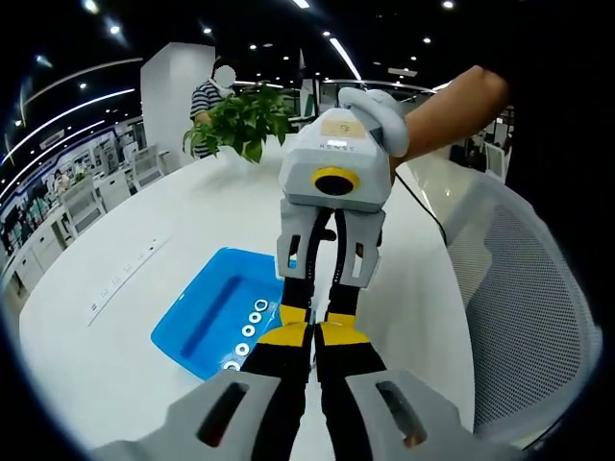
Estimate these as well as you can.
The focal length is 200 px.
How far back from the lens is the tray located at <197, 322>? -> The camera is 21.0 cm from the tray located at <197, 322>.
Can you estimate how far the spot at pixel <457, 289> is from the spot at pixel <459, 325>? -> I get 6.7 cm.
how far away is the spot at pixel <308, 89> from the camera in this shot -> Around 168.3 cm.
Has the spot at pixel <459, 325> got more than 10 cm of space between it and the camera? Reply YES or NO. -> YES.
